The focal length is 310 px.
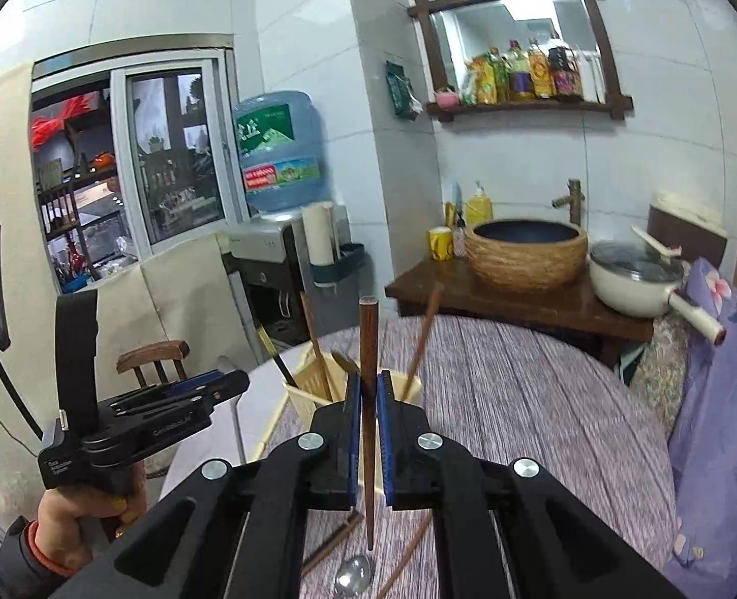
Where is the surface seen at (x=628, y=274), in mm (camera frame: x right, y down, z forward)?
(576, -56, 514)

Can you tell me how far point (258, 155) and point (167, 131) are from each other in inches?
16.88

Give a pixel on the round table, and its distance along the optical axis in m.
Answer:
[545,431], 0.370 m

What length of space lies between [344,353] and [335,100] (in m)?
0.78

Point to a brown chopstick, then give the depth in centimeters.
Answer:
(368,339), 11.8 centimeters

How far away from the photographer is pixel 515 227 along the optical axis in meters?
0.96

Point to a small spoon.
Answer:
(352, 581)

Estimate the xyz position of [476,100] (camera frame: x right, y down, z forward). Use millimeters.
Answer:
(367, -680, 866)

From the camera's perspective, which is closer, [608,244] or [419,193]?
[608,244]

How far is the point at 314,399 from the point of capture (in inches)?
12.13

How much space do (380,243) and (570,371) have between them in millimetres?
690

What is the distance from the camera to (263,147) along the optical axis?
31.50 inches

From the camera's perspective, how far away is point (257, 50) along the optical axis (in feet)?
3.02

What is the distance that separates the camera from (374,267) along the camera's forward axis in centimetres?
105.1

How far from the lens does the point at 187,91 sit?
2.700ft

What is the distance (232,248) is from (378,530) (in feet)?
3.20

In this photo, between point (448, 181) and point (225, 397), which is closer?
point (225, 397)

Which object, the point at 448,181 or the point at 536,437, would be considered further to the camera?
the point at 448,181

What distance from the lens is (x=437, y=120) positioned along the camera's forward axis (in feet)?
3.49

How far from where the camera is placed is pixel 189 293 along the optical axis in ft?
3.09
